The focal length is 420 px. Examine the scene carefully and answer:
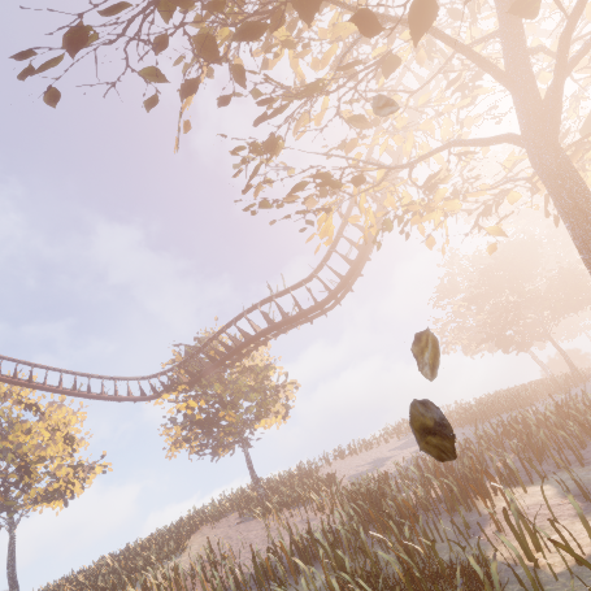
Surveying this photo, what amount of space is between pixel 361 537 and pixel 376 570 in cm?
154

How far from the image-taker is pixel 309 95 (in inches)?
254

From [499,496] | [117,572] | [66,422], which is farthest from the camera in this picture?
[66,422]

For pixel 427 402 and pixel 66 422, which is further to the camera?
pixel 66 422

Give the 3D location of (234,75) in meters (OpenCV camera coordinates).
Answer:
(-0.89, -3.10, 6.04)

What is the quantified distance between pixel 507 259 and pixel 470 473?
2618 cm

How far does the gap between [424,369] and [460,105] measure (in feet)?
25.7

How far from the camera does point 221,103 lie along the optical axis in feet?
20.8

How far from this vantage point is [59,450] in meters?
24.6

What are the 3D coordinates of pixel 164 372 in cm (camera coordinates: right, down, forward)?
(-859, 505, 2632)

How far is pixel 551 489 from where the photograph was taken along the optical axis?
9874mm

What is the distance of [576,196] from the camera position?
207 inches

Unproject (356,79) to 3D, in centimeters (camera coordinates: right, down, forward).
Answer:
(134, -485, 978)

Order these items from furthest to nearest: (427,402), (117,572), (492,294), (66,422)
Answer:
(492,294) → (66,422) → (117,572) → (427,402)

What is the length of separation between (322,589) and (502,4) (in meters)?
11.5

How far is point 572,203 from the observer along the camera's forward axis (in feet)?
17.3

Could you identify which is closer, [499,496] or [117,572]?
[499,496]

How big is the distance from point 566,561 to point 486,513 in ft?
12.4

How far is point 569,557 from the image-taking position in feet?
21.3

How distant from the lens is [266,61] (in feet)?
38.0

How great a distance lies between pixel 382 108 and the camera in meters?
4.09

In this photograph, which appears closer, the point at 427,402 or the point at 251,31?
the point at 427,402

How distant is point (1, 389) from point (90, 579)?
14.1 m
